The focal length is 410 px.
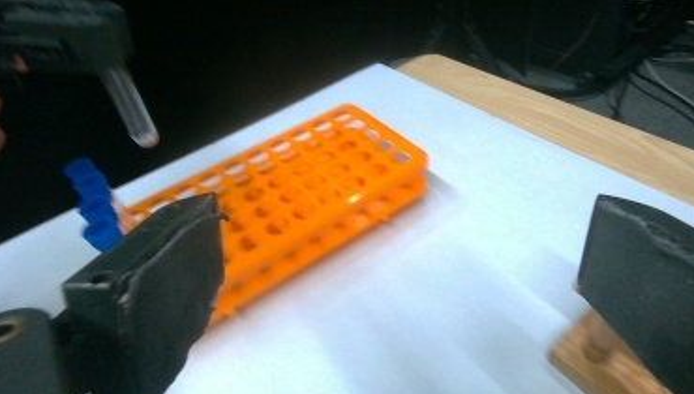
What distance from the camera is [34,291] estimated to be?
1.180 ft

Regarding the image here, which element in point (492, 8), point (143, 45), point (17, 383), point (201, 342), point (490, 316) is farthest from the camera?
point (492, 8)

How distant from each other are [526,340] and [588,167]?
0.182m

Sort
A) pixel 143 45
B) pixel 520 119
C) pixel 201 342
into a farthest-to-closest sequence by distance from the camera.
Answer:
pixel 143 45, pixel 520 119, pixel 201 342

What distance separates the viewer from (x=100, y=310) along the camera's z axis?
5.9 centimetres

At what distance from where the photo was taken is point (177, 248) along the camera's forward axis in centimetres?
7.2

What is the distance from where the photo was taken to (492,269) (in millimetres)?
296

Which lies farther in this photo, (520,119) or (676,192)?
(520,119)

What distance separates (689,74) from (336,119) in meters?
1.742

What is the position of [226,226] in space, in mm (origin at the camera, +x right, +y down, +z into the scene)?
(-91, 22, 310)

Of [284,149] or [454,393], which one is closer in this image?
[454,393]

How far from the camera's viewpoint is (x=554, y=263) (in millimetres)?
291

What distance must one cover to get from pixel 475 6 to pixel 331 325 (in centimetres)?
143.0

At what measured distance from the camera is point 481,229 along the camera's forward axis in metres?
0.325

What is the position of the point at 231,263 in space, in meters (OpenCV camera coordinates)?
(-0.078, 0.045, 0.278)

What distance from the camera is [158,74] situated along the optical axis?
93.3cm

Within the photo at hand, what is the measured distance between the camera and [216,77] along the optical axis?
104.6cm

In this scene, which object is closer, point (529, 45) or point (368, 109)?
point (368, 109)

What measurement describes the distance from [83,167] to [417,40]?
56.58 inches

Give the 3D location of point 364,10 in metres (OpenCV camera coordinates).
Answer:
(0.059, -0.616, 1.331)

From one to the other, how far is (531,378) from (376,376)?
0.305 feet

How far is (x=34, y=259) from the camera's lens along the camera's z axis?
390 mm

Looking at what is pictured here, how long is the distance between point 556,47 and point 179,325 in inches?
62.49
